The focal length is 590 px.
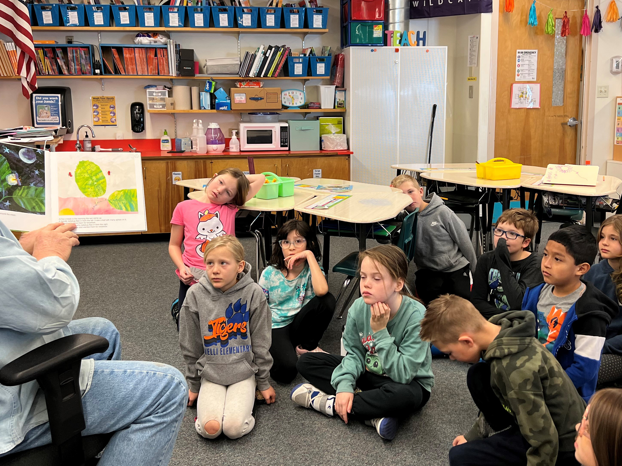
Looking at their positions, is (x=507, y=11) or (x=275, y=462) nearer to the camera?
(x=275, y=462)

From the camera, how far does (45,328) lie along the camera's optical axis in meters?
1.31

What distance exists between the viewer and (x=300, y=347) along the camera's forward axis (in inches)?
114

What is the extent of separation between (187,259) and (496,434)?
183cm

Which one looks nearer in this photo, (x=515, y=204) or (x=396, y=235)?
(x=396, y=235)

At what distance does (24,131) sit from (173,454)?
2.81 meters

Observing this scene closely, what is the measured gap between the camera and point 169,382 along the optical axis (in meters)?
1.48

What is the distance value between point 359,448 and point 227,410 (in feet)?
1.66

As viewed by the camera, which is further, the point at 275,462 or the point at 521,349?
the point at 275,462

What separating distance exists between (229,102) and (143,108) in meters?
0.89

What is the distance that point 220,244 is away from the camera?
94.7 inches

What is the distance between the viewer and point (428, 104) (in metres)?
6.10

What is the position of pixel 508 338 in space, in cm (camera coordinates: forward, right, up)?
(161, 53, -29)

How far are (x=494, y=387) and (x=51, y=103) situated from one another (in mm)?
5199

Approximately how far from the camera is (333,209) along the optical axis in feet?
11.1

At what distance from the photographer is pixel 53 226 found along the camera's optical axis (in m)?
1.58

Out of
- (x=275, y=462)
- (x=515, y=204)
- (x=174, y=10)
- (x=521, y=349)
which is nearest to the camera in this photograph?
(x=521, y=349)

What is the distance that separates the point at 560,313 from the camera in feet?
7.07

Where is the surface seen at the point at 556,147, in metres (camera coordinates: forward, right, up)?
(6.53, 2.68, 0.93)

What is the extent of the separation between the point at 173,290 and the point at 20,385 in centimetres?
285

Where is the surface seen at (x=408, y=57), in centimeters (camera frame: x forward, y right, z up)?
(597, 98, 176)

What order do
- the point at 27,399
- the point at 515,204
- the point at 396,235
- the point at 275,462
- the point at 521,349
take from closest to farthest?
the point at 27,399 < the point at 521,349 < the point at 275,462 < the point at 396,235 < the point at 515,204

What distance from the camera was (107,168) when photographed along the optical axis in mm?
2080
